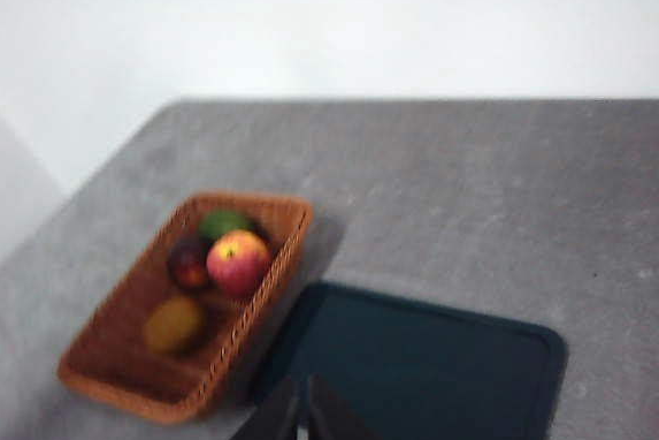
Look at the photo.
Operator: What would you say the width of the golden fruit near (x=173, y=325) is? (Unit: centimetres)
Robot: 7.2 centimetres.
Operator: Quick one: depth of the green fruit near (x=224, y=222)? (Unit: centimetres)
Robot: 61.1 centimetres.
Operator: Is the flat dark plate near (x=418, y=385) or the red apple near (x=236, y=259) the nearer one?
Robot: The flat dark plate.
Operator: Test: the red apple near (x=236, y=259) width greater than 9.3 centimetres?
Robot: No.
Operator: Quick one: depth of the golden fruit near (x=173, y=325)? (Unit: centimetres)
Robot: 55.8 centimetres.
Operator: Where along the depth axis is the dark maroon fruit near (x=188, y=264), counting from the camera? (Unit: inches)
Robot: 23.2 inches.
